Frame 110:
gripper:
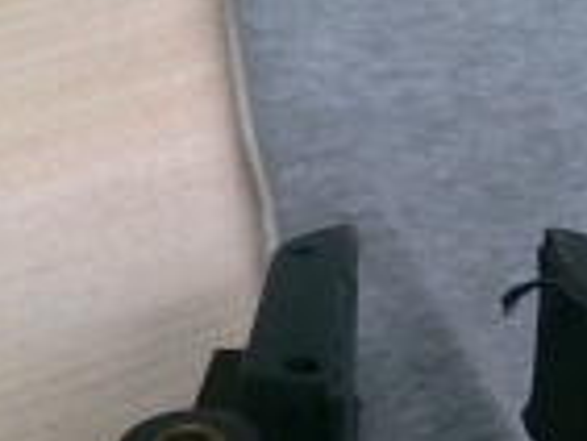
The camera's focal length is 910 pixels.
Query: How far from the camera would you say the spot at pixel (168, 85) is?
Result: about 14.5 cm
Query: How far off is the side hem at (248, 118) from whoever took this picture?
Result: about 14.4 cm
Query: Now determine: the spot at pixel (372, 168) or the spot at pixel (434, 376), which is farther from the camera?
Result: the spot at pixel (372, 168)
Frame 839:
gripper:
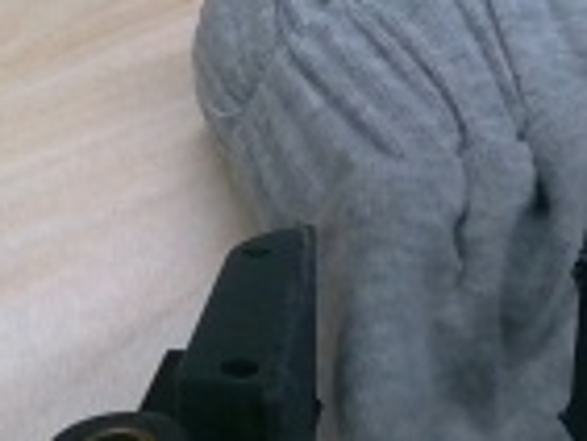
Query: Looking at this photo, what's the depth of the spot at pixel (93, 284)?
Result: about 14.2 cm
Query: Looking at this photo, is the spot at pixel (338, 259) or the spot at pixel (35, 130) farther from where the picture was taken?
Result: the spot at pixel (35, 130)
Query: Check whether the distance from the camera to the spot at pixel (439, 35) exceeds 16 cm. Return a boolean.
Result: false
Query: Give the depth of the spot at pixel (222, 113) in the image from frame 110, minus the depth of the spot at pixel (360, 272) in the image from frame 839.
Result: 4.7 cm
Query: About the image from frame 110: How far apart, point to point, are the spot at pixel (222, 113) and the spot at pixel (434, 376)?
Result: about 5.7 cm
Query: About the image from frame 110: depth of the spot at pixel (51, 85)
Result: about 14.3 cm
